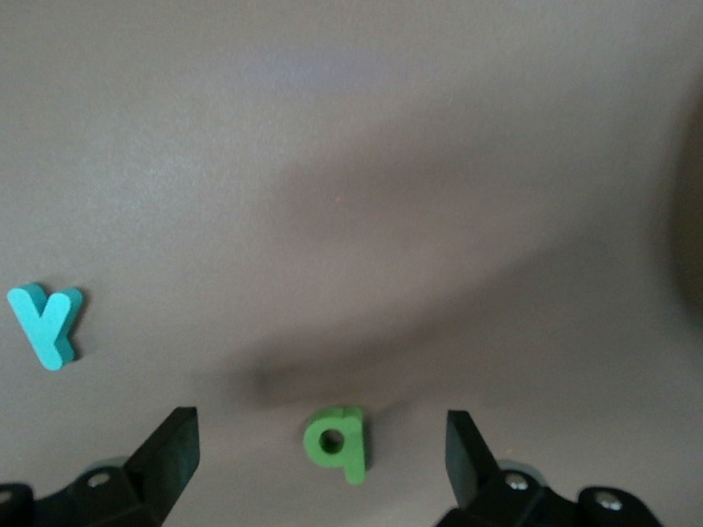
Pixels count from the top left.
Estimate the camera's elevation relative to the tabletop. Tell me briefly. It's 6.3 in up.
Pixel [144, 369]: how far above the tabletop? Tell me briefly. Its height is 0.0 in.
